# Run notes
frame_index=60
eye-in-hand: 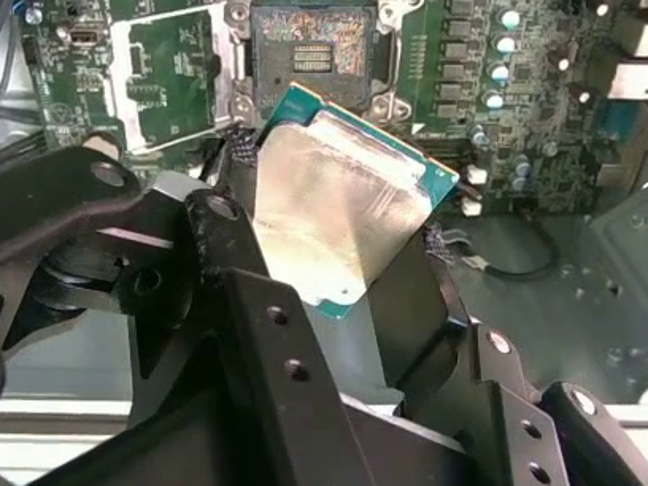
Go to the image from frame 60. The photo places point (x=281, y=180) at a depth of 14.2 centimeters.
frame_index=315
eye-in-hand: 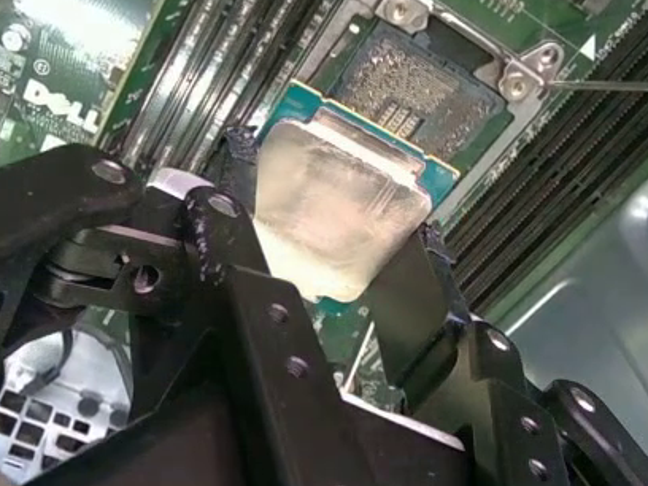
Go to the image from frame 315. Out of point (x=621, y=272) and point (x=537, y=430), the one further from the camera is point (x=621, y=272).
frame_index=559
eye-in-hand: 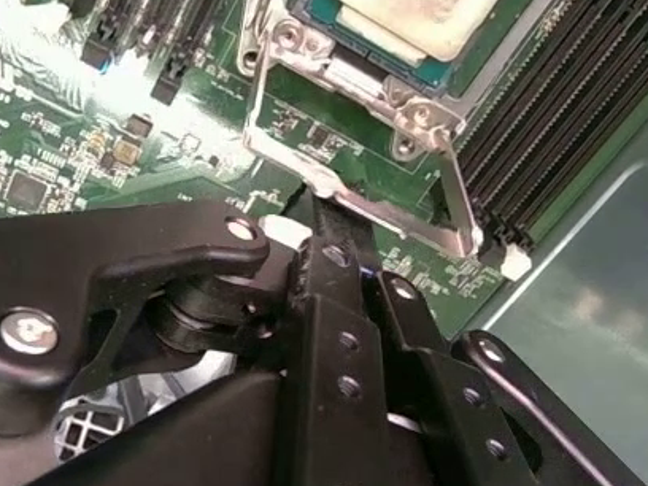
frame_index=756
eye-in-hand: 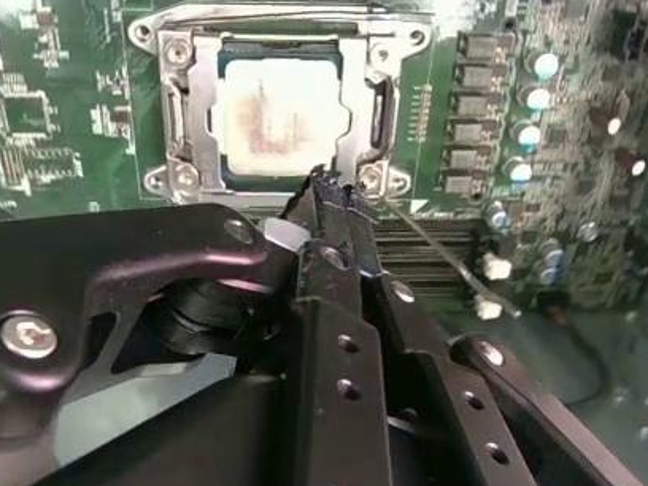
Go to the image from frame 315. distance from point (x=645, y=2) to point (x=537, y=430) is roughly 15.7 centimeters
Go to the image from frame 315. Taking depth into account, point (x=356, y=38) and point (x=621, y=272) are 12.4 centimeters apart.
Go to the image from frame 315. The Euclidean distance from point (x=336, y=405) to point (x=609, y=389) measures 16.4 centimeters.
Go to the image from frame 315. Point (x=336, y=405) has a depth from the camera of 7.6 centimeters.
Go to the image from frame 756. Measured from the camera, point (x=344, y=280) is 12.0 centimeters away.
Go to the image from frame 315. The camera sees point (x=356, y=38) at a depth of 19.8 centimeters.
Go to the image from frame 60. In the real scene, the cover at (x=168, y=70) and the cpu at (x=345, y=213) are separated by 20.1 centimeters, point to point.
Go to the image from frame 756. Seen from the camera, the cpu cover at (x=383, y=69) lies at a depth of 22.0 centimeters.
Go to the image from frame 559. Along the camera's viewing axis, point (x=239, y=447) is 7.2 centimeters out.
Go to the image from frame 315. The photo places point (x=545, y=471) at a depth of 8.8 centimeters.
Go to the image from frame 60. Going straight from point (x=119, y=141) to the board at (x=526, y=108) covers 21.4 centimeters.
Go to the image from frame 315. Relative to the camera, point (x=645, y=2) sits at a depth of 19.7 centimeters.
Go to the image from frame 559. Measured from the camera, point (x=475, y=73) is 19.2 centimeters away.
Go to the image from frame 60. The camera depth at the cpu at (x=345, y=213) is 14.7 centimeters.
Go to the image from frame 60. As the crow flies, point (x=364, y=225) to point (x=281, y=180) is 2.3 centimeters.
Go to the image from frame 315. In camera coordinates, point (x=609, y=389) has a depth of 21.0 centimeters.
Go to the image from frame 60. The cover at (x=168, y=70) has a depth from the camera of 31.2 centimeters.
